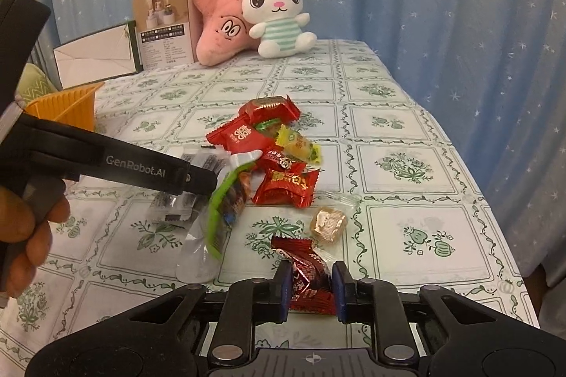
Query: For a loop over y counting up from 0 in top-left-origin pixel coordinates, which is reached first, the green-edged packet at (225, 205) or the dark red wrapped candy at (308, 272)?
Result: The green-edged packet.
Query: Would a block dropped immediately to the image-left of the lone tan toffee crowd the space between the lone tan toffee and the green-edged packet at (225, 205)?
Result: Yes.
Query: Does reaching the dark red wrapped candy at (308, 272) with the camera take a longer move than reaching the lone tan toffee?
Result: No.
